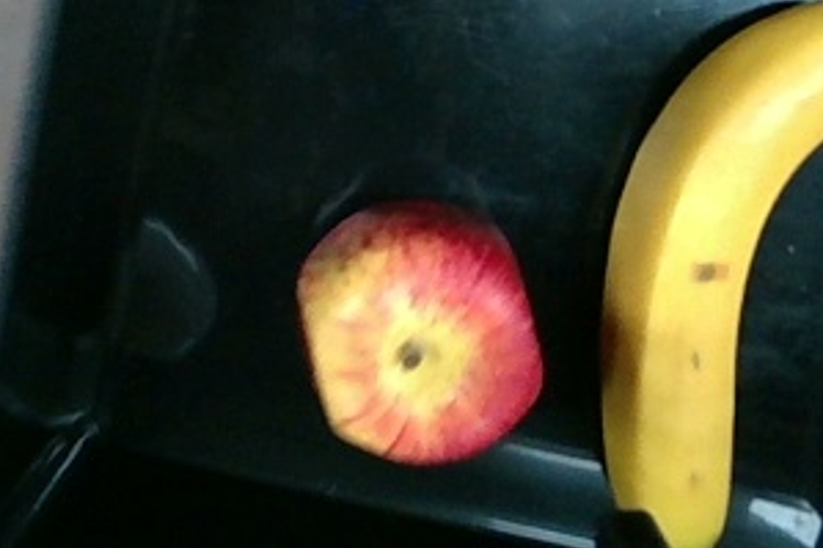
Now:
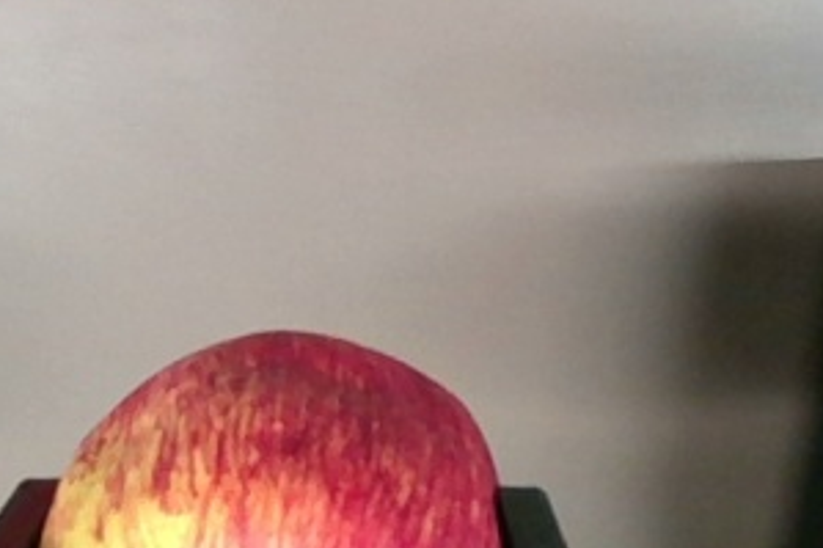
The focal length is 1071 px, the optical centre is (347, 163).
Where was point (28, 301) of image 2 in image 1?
out of view
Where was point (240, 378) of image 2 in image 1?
moved
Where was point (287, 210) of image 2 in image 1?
out of view
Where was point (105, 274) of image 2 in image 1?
out of view
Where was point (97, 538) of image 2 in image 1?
moved
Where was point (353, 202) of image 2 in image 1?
out of view
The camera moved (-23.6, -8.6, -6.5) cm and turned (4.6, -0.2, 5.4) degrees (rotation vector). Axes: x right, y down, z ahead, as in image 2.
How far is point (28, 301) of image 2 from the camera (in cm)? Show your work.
Same point in image 1: out of view, so can't triangulate
Depth ≈ 40.2 cm
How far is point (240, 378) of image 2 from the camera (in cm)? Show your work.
Same point in image 1: it moved, so can't triangulate
Depth ≈ 13.7 cm
